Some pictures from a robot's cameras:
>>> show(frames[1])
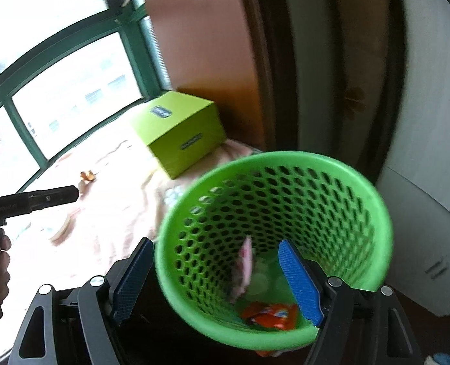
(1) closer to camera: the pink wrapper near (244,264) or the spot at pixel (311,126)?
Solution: The pink wrapper near (244,264) is the nearer one.
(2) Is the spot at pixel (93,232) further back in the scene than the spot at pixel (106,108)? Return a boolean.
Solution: False
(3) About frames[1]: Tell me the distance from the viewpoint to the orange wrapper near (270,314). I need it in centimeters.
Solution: That's 28 cm.
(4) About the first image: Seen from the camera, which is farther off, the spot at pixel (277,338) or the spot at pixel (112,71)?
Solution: The spot at pixel (112,71), by depth.
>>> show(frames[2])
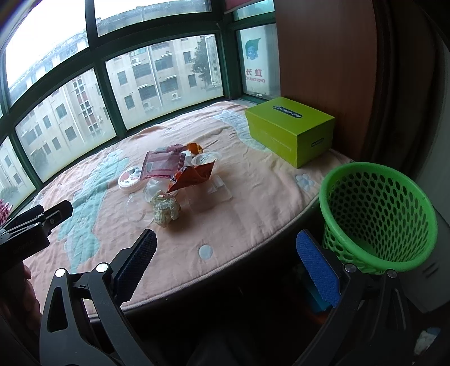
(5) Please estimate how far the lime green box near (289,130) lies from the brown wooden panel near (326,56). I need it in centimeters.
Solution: ~23 cm
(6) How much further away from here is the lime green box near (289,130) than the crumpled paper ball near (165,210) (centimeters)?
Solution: Looks like 5 cm.
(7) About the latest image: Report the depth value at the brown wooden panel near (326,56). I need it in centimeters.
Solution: 28 cm from the camera.
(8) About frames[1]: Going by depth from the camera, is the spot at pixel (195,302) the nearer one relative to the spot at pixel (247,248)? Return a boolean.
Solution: True
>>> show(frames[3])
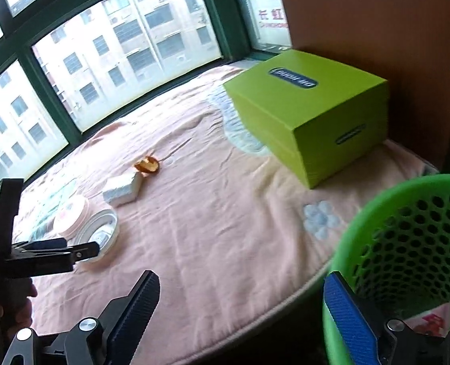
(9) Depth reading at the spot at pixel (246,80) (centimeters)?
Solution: Roughly 35 cm.
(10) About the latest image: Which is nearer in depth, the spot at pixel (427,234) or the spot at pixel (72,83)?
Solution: That's the spot at pixel (427,234).
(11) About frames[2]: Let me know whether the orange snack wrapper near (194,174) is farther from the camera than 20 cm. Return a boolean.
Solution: True
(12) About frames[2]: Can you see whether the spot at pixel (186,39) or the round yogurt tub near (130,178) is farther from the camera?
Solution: The spot at pixel (186,39), I'd say.
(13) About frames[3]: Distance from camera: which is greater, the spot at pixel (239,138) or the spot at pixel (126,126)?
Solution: The spot at pixel (126,126), by depth.
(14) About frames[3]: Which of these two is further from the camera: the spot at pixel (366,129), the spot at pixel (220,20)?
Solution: The spot at pixel (220,20) is deeper.
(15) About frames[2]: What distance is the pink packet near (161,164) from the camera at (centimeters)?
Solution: Somewhere near 35 cm.
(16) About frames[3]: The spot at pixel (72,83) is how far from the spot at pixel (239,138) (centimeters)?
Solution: The distance is about 62 cm.
